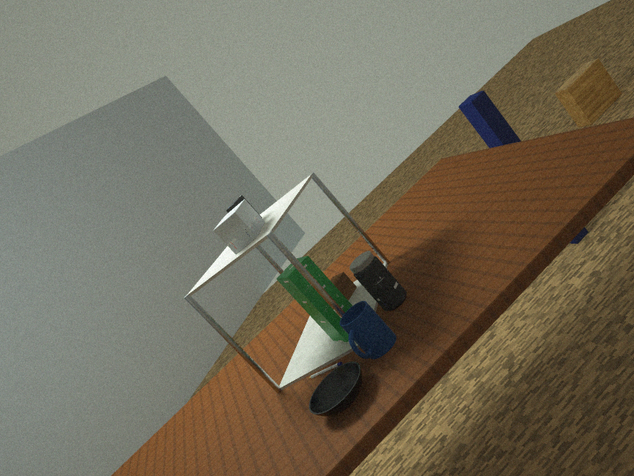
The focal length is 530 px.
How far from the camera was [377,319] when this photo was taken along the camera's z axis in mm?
1043

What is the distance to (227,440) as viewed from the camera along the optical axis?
124.5cm

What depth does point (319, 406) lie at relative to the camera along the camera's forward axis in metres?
1.018

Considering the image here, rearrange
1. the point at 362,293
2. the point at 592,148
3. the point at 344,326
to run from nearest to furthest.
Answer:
1. the point at 344,326
2. the point at 592,148
3. the point at 362,293

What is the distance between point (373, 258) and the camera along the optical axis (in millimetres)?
1153

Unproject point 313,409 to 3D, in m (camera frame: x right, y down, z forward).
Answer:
(-0.007, 0.322, 1.001)

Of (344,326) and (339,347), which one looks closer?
(344,326)

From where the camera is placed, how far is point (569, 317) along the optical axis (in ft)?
6.453

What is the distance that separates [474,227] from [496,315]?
341 millimetres

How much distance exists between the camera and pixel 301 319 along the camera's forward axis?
157.4cm

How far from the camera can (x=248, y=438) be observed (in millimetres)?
1175

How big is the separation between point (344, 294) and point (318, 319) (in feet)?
0.652

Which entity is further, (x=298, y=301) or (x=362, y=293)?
(x=362, y=293)

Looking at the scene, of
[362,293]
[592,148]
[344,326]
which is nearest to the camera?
[344,326]

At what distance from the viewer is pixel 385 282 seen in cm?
115.2

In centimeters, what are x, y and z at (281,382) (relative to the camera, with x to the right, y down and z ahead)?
(-8.6, 34.7, 127.6)

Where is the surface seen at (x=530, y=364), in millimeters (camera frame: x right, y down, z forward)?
(767, 454, 1915)

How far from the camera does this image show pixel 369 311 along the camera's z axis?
1.039 metres

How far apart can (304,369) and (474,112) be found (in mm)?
1419

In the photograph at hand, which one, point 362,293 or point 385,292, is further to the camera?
point 362,293

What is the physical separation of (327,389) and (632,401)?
0.993 meters

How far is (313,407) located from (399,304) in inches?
11.86

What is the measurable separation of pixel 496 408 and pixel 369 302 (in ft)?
2.876
